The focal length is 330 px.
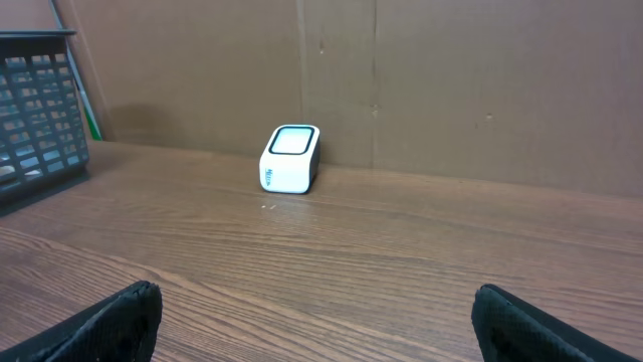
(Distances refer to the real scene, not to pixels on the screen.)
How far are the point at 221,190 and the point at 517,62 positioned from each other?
0.530 metres

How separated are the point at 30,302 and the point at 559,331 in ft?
1.588

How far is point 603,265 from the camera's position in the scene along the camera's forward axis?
368mm

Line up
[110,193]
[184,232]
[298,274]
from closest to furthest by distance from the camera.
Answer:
1. [298,274]
2. [184,232]
3. [110,193]

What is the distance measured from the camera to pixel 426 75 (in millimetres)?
549

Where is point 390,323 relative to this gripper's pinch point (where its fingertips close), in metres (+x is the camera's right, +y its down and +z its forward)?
(0.069, 0.103, 0.218)

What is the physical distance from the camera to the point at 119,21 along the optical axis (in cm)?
76.7

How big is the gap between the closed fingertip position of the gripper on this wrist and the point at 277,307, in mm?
265

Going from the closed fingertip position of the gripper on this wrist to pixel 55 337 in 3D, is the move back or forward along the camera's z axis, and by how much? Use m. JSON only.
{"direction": "back", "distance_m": 0.033}

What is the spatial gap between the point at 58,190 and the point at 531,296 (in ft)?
2.556

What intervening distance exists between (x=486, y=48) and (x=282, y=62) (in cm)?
36.0

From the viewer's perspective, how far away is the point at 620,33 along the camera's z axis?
1.434 feet

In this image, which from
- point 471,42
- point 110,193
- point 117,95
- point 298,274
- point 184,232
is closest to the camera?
point 298,274

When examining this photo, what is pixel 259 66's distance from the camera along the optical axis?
0.664 metres

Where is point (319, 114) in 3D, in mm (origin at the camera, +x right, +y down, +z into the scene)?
(3, -131, 652)

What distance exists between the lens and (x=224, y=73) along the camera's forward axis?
2.311ft

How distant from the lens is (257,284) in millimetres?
370

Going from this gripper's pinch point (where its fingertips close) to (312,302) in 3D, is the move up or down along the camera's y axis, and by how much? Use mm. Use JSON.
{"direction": "down", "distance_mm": 94}

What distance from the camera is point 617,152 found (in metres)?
0.488

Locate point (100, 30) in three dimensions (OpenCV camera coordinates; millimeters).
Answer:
(-540, -370, 801)

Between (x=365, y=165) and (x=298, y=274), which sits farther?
(x=365, y=165)

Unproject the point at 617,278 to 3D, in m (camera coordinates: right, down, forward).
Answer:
(0.323, 0.106, 0.349)

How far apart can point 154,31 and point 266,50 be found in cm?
29.9

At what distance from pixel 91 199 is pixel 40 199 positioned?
0.325 ft

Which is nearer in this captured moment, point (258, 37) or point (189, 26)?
point (258, 37)

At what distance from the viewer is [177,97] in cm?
78.4

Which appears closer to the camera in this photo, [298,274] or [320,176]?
[298,274]
